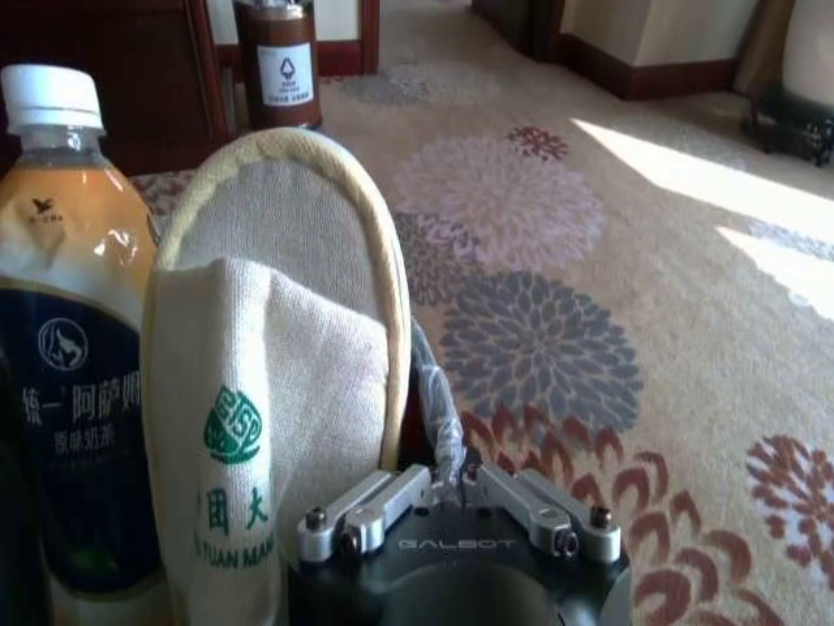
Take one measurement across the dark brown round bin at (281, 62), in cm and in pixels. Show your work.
Physical size ≈ 19.8 cm
Endpoints: (243, 66), (317, 60)
Size in pixels = √((317 - 243)² + (66 - 60)²) = 74 px
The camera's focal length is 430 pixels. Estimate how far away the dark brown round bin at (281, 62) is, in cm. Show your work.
Depth = focal length · physical size / size in pixels = 430 · 19.8 / 74 = 115.1 cm
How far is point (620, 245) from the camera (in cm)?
101.0
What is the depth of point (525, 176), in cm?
119.2
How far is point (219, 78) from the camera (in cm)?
104.0
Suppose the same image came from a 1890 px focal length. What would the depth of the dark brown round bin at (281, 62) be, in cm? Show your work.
Depth = focal length · physical size / size in pixels = 1890 · 19.8 / 74 = 505.7 cm
